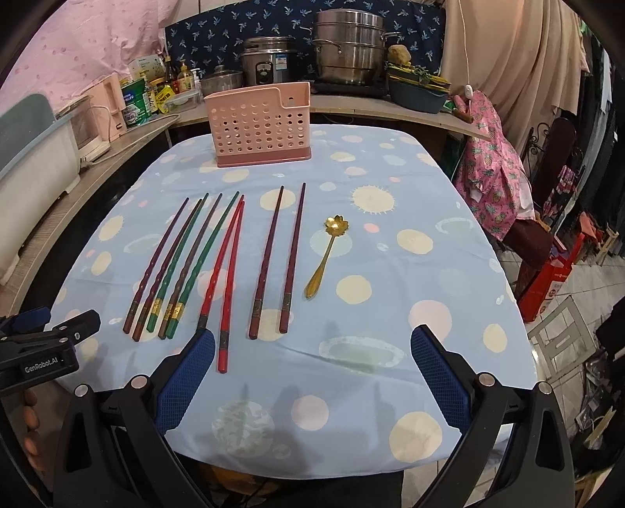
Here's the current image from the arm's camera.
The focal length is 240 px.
Figure out the depth difference between the point at (x=357, y=137) and the closer point at (x=453, y=322) roughly 11.8 inches
How far apart are the rice cooker at (x=268, y=59) and the point at (x=478, y=263) in real space, point to point? roughly 38.6 inches
is the point at (x=478, y=263) behind the rice cooker at (x=268, y=59) depth-wise
Return a boolean. false
How much is the distance from the point at (x=247, y=84) to the point at (x=271, y=314)? roughly 39.8 inches
Tell me the distance from the viewpoint to the point at (x=337, y=355). roughly 7.7 inches
Say how far the point at (x=357, y=137) is from the point at (x=337, y=355). roughly 19.3 inches
How far off is the point at (x=247, y=84) from whoever took this picture? roughly 31.2 inches
distance camera the point at (x=271, y=314) roughly 8.8 inches
